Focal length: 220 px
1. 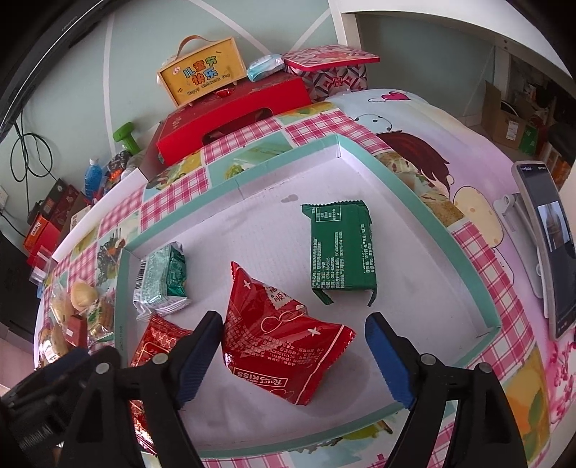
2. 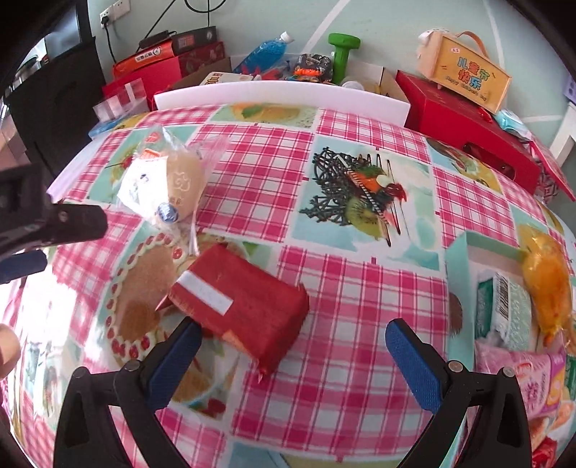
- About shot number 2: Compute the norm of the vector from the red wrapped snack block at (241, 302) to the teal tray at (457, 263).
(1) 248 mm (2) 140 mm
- (2)
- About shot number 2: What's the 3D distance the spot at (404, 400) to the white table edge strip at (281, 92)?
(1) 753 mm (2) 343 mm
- (2)
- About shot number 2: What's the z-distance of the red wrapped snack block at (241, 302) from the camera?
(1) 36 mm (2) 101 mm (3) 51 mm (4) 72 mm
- (2)
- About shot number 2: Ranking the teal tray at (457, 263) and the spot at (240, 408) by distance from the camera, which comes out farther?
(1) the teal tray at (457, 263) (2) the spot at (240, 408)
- (1)
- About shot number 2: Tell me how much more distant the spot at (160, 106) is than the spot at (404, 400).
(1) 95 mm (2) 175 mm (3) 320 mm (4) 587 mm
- (2)
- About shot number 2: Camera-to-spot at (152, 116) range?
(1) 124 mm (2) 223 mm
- (2)
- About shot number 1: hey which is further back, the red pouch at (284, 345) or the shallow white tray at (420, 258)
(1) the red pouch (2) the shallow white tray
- (2)
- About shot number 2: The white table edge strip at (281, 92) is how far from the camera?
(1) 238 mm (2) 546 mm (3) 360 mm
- (1)
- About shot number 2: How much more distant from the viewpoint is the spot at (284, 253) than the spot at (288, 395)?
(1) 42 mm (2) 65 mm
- (1)
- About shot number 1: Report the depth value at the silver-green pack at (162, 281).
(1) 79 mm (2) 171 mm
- (2)
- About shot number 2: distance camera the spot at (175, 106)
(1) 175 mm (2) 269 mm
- (2)
